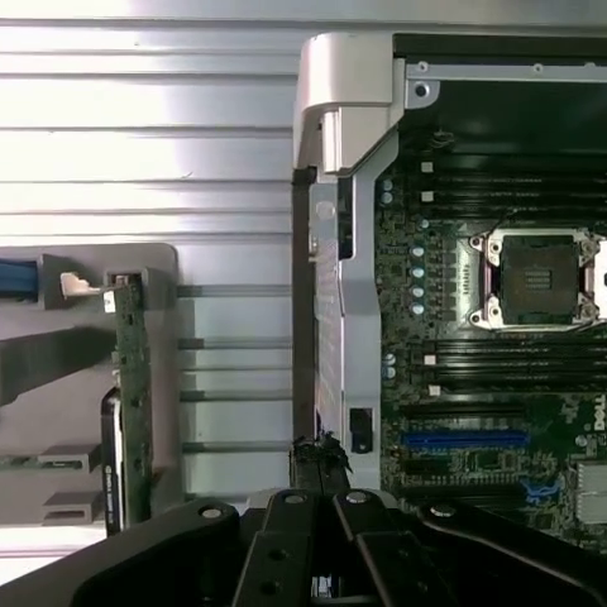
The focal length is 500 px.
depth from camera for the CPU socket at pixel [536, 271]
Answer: 36.3 centimeters
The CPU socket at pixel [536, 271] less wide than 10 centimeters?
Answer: yep
